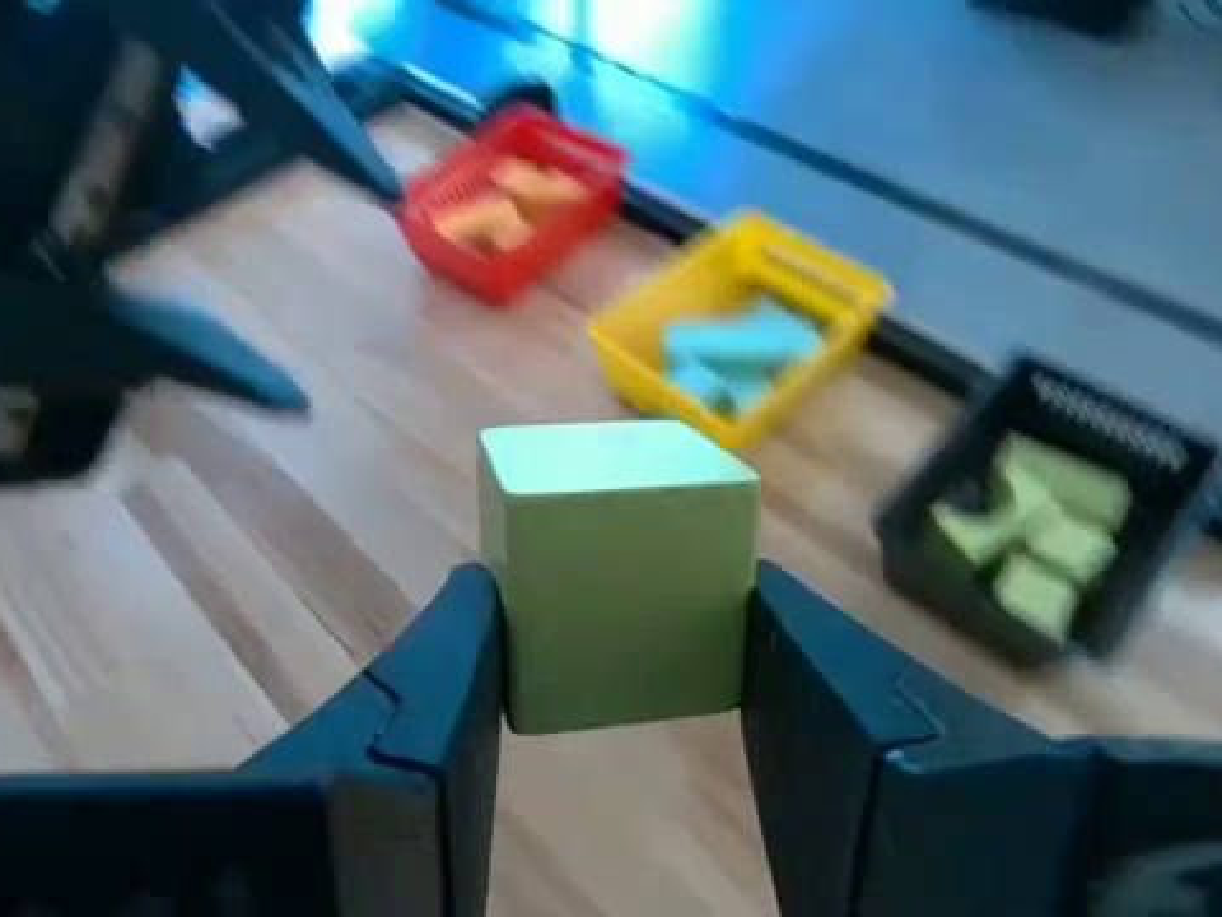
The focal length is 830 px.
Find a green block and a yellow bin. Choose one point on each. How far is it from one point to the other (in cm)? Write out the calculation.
Green block: pixel (614, 500), depth ~ 9.3 cm
Yellow bin: pixel (752, 258), depth ~ 54.9 cm
Difference in the image plane ~ 19.5 cm
Depth difference = 54.9 - 9.3 = 45.6 cm
Total distance = sqrt(difference in the image plane**2 + depth difference**2) = sqrt(19.5**2 + 45.6**2) = 49.6 cm
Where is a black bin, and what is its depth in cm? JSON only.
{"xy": [1045, 406], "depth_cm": 45.4}
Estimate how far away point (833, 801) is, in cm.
7.1
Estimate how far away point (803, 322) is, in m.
0.510
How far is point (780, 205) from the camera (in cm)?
200.9
